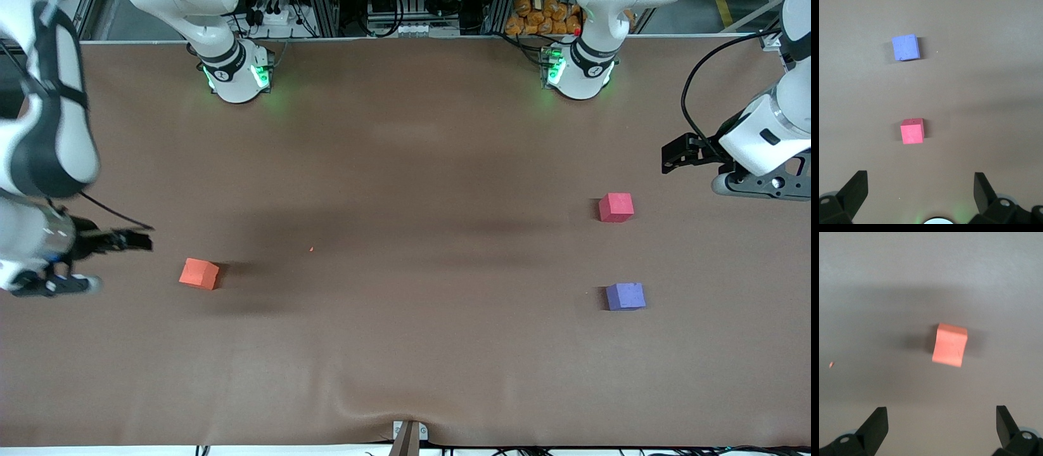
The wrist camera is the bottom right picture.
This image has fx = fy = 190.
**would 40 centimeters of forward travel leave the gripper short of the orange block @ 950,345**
no

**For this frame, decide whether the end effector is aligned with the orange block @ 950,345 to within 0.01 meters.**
no

